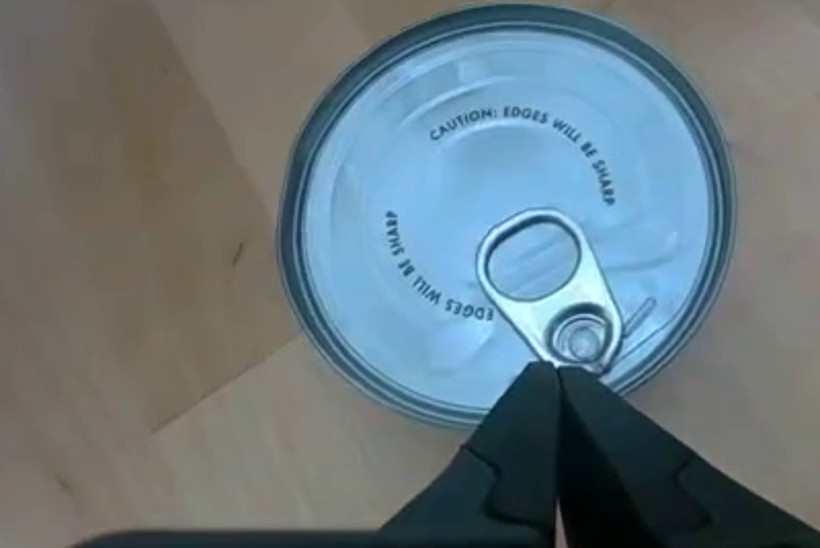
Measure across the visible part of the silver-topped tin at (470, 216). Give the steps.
True span ≈ 9.0 cm
Opposite edges: (279, 257), (728, 162)
Span in the image = √((728 − 279)² + (257 − 162)²) = 459 px
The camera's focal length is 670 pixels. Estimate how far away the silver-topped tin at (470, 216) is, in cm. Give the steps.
Depth = focal length × true span ÷ span in the image = 670 × 9.0 ÷ 459 = 13.1 cm
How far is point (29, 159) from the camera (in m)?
0.169
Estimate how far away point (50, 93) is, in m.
0.174
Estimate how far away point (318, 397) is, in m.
0.144
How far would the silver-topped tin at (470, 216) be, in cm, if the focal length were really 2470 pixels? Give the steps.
Depth = focal length × true span ÷ span in the image = 2470 × 9.0 ÷ 459 = 48.4 cm
